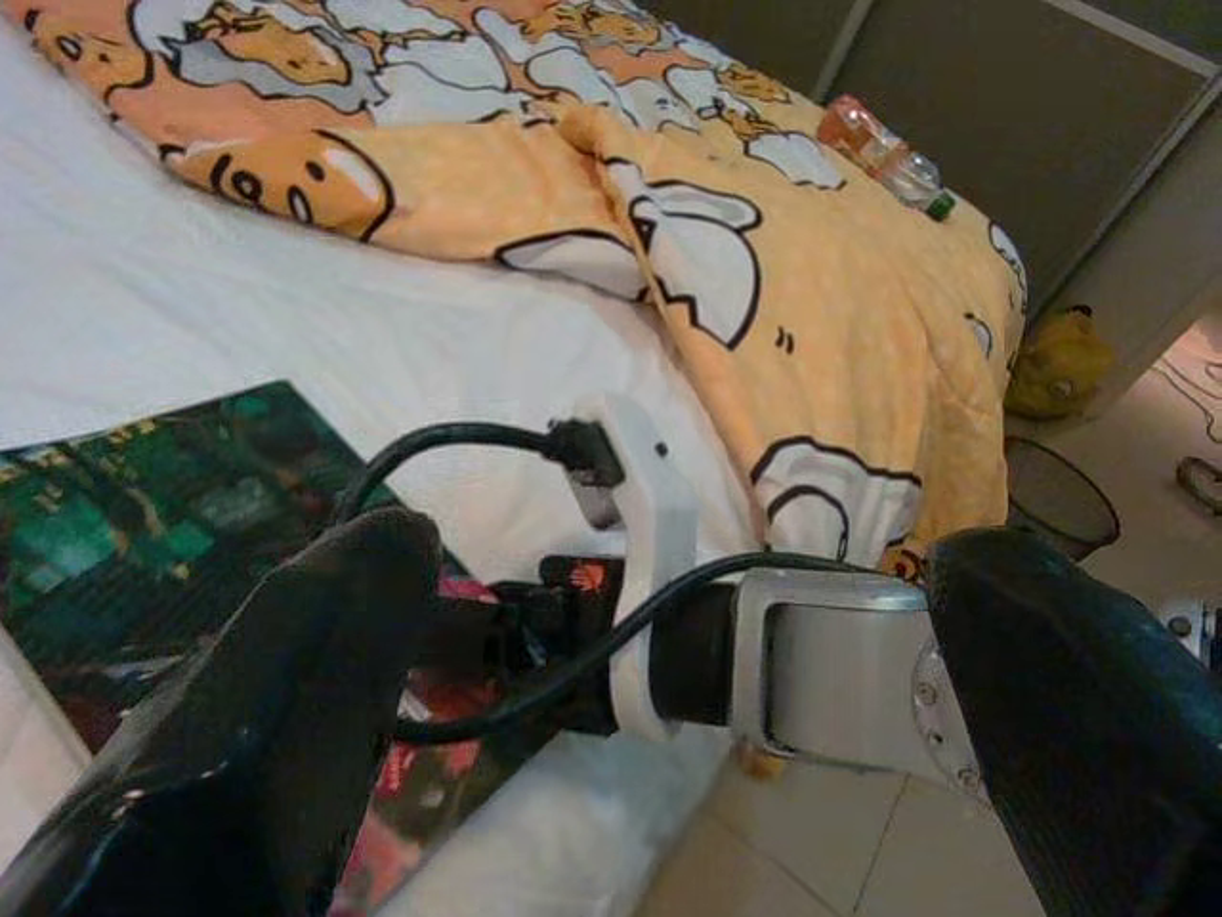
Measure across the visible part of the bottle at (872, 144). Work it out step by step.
Actual size ≈ 18.3 cm
Opposite edges: (827, 111), (952, 205)
Size in the image = sqrt((952 - 827)^2 + (205 - 111)^2) = 156 px
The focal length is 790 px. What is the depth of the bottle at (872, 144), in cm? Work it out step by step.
Depth = focal length * actual size / size in the image = 790 * 18.3 / 156 = 92.7 cm
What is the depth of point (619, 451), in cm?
25.2
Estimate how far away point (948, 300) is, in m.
0.617
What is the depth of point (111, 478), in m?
0.287
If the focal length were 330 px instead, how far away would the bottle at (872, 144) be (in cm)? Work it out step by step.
Depth = focal length * actual size / size in the image = 330 * 18.3 / 156 = 38.7 cm
